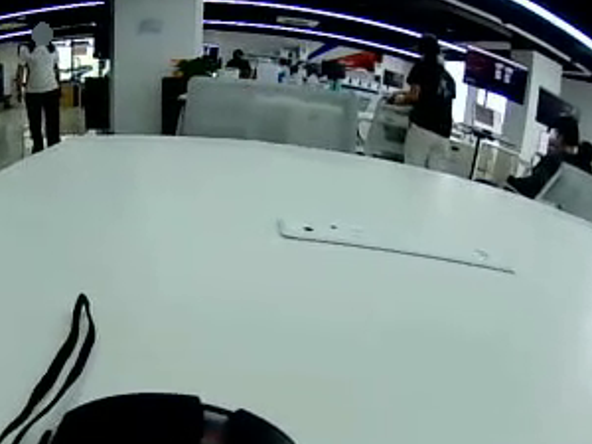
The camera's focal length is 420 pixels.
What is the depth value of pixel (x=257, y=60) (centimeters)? 589.2 cm
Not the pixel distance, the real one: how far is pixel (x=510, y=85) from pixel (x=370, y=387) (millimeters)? 3834 mm
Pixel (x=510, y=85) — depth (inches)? 127.9 in
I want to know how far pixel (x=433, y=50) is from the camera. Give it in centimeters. 273.5 cm
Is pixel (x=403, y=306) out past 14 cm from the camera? yes
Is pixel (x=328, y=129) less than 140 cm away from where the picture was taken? yes
